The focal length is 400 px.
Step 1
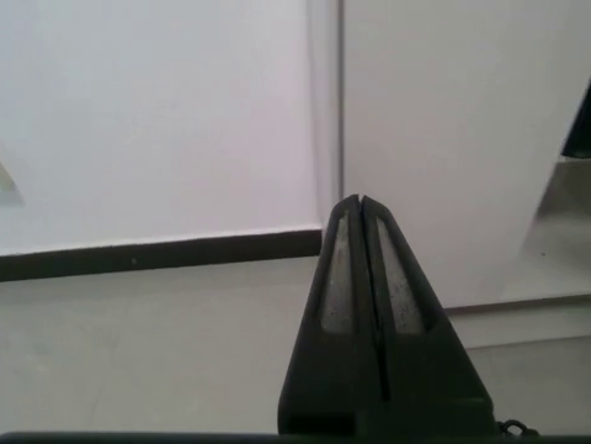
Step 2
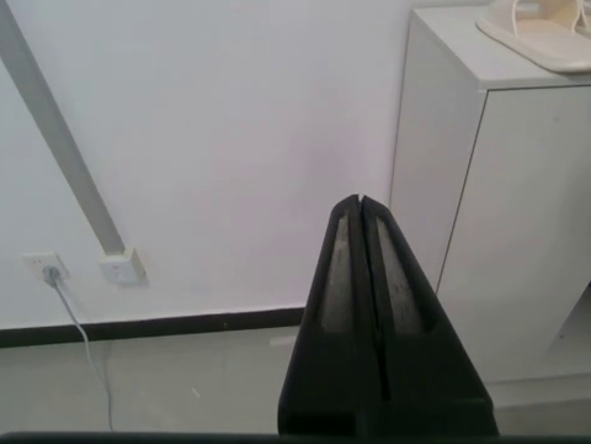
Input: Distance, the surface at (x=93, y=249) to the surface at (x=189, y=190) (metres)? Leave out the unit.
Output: 0.22
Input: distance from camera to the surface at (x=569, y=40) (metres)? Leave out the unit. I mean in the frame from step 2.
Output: 0.35
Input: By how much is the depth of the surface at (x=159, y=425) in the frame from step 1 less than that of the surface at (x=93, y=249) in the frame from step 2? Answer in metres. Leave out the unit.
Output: 0.18
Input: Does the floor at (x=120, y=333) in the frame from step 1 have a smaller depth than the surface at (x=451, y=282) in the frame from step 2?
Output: No
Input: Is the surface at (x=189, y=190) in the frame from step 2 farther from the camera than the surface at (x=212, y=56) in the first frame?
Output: Yes
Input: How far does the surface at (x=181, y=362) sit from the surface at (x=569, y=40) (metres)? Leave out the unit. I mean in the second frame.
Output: 0.84
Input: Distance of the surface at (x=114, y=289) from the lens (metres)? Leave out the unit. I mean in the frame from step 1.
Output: 0.71
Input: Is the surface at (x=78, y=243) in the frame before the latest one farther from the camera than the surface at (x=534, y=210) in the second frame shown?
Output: Yes
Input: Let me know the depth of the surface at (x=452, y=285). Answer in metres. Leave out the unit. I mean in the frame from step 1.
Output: 0.48
